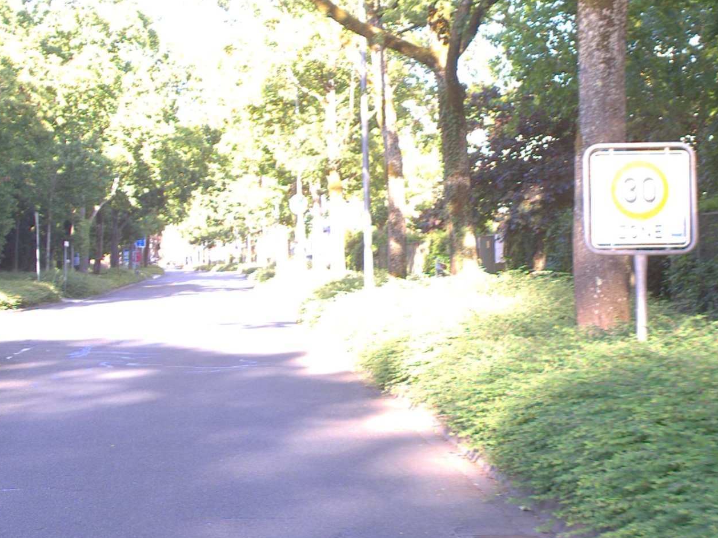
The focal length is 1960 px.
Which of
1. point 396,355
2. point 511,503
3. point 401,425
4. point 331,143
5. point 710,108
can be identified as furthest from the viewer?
point 331,143

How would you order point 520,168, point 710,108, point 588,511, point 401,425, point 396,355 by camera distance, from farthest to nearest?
point 520,168
point 710,108
point 396,355
point 401,425
point 588,511

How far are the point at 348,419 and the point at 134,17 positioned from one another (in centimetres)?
4762

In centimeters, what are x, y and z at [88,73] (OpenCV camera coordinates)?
(-881, -633, 6358)

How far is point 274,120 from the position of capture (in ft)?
238

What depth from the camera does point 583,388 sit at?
461 inches

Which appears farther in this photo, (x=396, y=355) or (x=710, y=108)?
(x=710, y=108)

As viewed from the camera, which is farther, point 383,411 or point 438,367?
point 383,411

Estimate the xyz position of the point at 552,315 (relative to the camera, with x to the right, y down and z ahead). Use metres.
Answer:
(1.91, 0.46, 19.36)

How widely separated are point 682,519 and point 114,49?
60775 millimetres

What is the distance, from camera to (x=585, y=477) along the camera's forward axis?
9539mm

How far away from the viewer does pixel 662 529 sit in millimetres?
8397

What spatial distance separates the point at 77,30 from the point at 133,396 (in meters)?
43.9

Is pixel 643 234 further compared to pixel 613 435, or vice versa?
pixel 643 234

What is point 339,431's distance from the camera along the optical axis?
56.3 feet

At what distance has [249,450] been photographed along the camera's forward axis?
50.5 ft

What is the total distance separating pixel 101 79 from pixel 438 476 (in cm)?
5000

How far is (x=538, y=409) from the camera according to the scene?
1182cm

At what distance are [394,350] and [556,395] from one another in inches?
467

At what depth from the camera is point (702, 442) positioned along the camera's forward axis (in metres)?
8.54

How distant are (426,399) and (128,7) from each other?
51070 millimetres

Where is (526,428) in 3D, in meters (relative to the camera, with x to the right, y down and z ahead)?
(1.01, 0.95, 11.73)

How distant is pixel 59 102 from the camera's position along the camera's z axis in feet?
194
